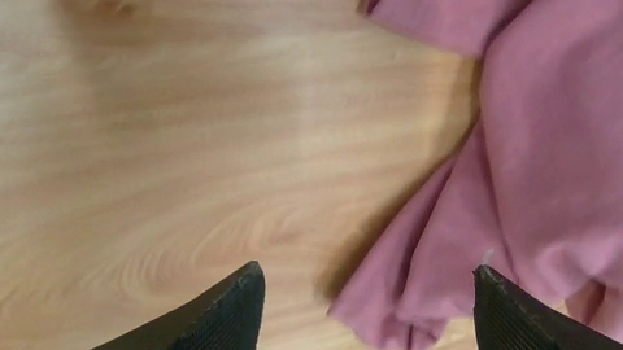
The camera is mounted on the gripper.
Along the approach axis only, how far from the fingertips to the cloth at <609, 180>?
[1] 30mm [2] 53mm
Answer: 2
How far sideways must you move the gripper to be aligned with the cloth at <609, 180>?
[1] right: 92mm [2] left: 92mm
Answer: 1
